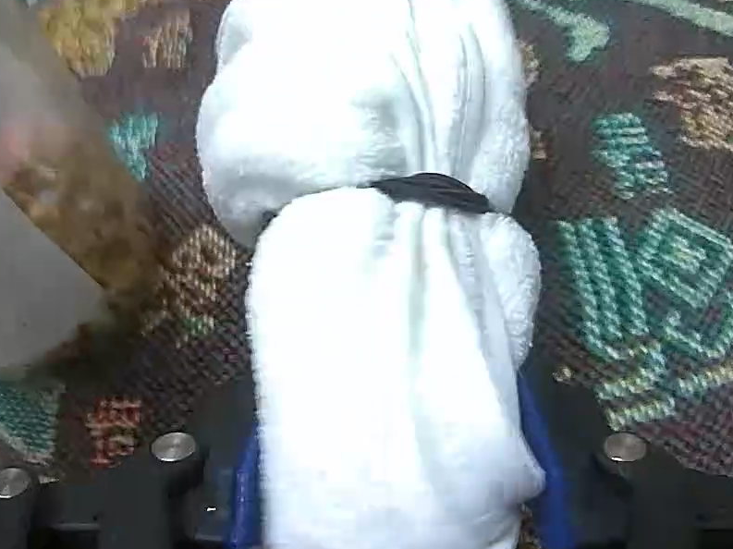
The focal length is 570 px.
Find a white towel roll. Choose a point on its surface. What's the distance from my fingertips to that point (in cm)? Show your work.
Where the fingertips would meet: pixel (397, 349), depth: about 12.9 cm
White towel roll: pixel (390, 319), depth: about 8.7 cm
Ahead = object depth - fingertip depth = 8.7 - 12.9 = -4.2 cm
Right of the fingertips: about -0.1 cm
Down from the fingertips: about -1.7 cm
Total distance = sqrt(ahead^2 + right^2 + down^2) = sqrt((-4.2)^2 + (-0.1)^2 + (-1.7)^2) = 4.5 cm
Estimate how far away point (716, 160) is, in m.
0.16
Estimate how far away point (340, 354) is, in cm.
8.5
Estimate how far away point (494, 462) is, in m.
0.08
